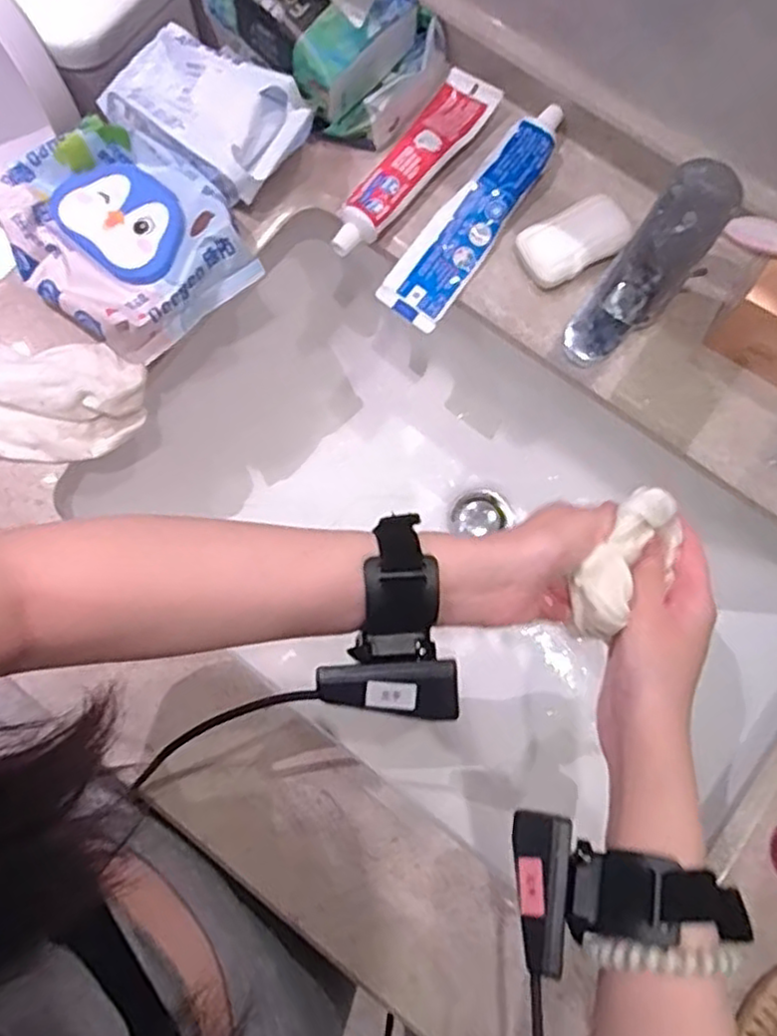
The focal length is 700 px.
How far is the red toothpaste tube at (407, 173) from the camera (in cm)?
53.4
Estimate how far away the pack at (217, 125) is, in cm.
51.9
